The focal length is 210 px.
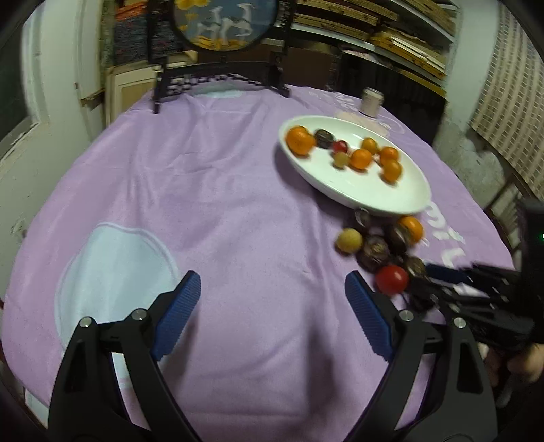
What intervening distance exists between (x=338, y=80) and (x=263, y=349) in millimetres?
1344

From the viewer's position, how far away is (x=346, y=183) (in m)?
0.273

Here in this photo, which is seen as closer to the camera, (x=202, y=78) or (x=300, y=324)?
(x=300, y=324)

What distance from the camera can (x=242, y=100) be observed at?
1.577 ft

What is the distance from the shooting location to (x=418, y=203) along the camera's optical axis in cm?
24.4

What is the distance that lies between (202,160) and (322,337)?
0.250 metres

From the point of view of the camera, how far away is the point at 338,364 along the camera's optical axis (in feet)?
0.404

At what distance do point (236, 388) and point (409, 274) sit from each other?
0.608 feet

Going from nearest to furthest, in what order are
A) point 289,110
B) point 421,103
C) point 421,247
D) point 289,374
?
point 289,374
point 421,247
point 289,110
point 421,103

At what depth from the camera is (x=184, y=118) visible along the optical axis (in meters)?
0.367

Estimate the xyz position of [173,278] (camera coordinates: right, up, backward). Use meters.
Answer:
(-0.080, -0.051, -0.150)

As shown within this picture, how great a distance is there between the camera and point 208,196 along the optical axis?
0.223m

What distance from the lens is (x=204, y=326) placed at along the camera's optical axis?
134 millimetres

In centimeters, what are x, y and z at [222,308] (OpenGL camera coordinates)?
(-3.8, -7.1, -14.6)

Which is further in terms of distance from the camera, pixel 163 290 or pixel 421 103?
pixel 421 103

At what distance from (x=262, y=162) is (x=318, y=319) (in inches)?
8.43

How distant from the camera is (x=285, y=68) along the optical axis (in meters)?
1.021

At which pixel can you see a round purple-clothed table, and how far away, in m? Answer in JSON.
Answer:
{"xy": [204, 204], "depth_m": 0.214}
